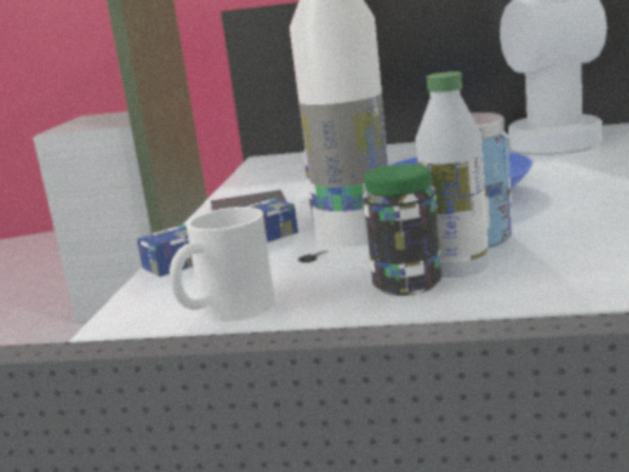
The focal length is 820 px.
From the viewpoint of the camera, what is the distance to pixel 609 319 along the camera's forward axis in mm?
327

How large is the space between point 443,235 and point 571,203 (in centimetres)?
25.7

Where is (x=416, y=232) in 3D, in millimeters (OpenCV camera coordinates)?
(89, -3, 707)

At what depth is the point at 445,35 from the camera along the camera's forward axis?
130.6cm

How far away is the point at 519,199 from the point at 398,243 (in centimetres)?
32.0

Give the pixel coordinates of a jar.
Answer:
(402, 229)

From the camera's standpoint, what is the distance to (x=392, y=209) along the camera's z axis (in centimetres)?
70.1

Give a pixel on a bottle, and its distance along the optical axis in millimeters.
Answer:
(338, 96), 833 millimeters

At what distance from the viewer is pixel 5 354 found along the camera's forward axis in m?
0.37

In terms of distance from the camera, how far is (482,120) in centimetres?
80.3

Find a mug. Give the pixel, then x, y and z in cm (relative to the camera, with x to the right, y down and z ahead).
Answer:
(226, 265), at (-7.6, 2.5, 70.7)

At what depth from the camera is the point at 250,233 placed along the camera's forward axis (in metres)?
0.71

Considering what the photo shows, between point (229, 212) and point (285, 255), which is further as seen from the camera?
point (285, 255)

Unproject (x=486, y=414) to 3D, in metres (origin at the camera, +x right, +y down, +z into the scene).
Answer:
(0.071, 0.073, 0.333)

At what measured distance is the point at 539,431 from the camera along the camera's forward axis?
33.2 cm

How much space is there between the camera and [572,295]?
686 mm

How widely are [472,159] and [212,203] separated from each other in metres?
0.46

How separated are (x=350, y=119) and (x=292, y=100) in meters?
0.55
